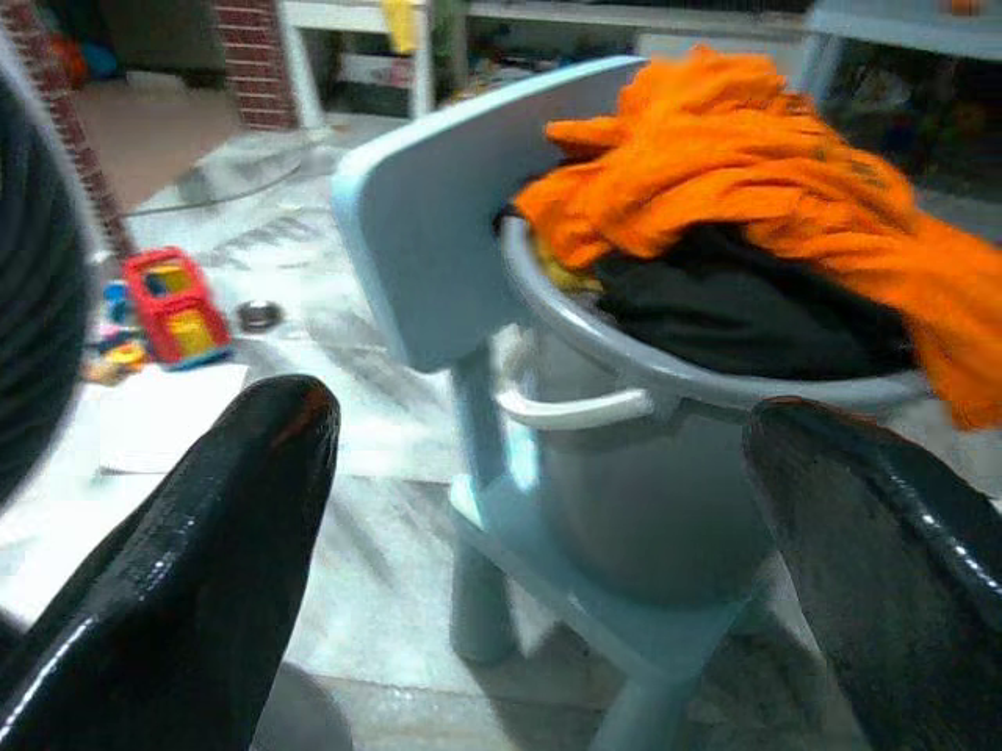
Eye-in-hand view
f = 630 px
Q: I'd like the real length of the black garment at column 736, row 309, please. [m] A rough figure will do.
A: 0.16 m
